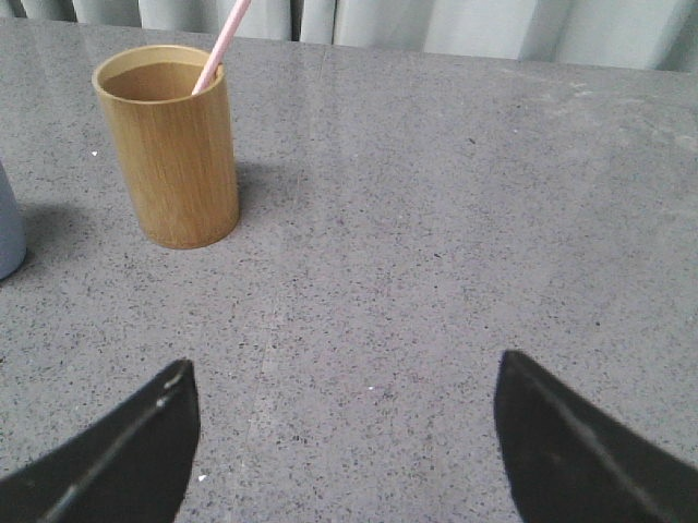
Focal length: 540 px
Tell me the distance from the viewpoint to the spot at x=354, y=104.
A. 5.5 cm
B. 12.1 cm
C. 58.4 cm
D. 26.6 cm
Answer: C
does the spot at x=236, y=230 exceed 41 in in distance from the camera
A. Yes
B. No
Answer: B
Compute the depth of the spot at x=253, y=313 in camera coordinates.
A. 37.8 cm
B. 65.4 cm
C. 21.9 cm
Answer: A
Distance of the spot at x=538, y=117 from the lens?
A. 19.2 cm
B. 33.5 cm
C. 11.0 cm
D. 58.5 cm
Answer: D
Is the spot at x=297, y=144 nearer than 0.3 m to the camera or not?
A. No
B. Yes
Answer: A
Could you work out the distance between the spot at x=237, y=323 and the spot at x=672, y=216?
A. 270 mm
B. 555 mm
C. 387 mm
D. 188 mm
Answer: C
